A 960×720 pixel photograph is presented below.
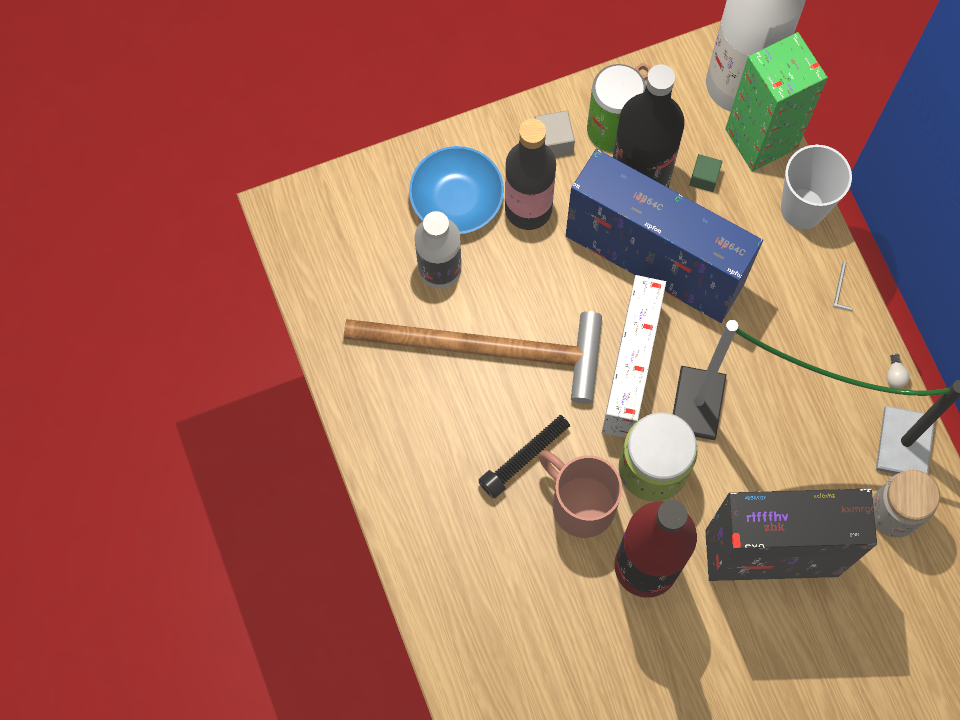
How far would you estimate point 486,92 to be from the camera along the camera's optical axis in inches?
123.20

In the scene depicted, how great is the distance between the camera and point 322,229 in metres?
2.100

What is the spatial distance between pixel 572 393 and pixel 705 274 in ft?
0.712

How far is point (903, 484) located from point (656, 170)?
464 mm

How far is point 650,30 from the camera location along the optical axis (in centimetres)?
316.4

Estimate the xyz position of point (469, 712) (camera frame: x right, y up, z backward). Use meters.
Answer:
(-0.012, -0.407, -1.926)

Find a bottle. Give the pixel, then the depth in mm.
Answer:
[530, 178], 1954 mm

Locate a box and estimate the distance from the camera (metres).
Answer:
[775,101], 1.930 metres

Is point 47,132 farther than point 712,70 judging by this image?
Yes

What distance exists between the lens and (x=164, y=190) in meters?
3.077

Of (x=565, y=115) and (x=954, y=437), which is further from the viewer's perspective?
(x=954, y=437)

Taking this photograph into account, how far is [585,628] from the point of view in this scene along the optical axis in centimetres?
195.3

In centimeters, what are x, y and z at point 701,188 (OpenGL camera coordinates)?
(28.0, 21.7, -210.9)

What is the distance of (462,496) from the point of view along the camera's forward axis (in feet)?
6.560

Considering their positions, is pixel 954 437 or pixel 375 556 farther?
pixel 954 437

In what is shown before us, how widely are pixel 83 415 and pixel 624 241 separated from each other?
4.319 feet

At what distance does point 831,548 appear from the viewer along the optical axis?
70.18 inches

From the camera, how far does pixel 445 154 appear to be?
210.4cm

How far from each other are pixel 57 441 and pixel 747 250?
1.490 meters
